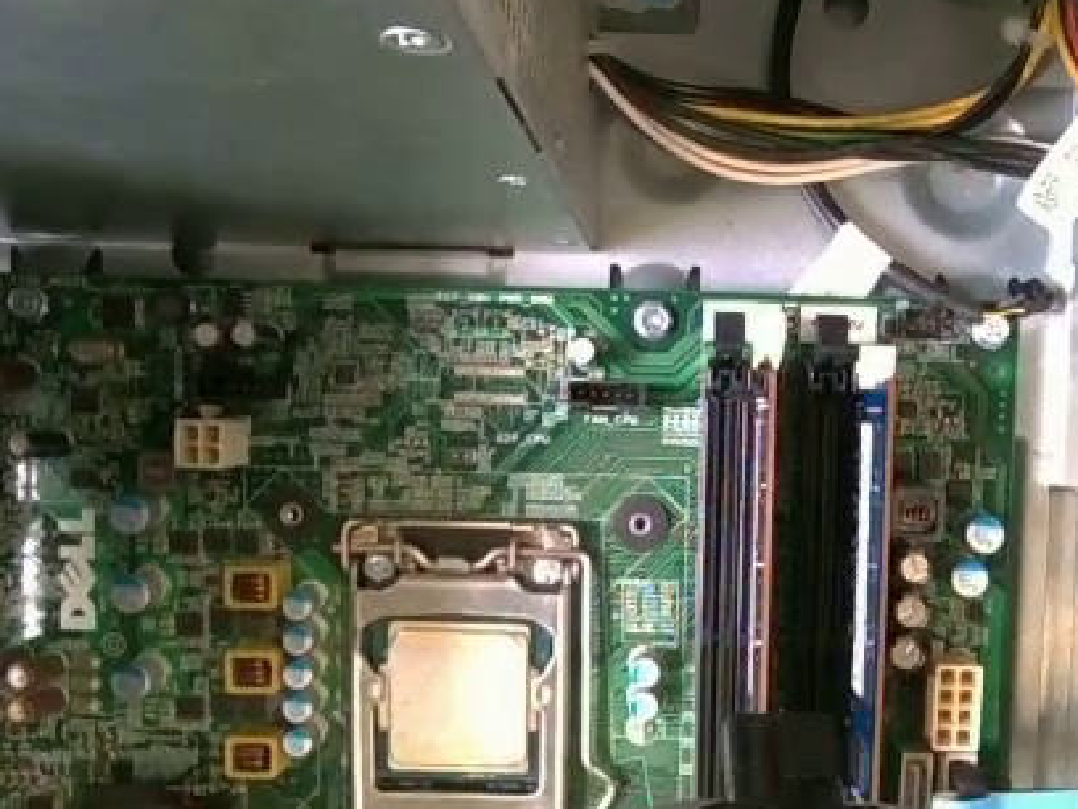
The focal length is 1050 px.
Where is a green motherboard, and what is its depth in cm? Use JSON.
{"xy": [252, 548], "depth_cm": 22.3}
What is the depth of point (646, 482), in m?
0.224
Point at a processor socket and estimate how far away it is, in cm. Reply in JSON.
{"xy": [468, 609], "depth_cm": 22.1}
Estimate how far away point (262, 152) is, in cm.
13.9
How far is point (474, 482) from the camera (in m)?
0.223
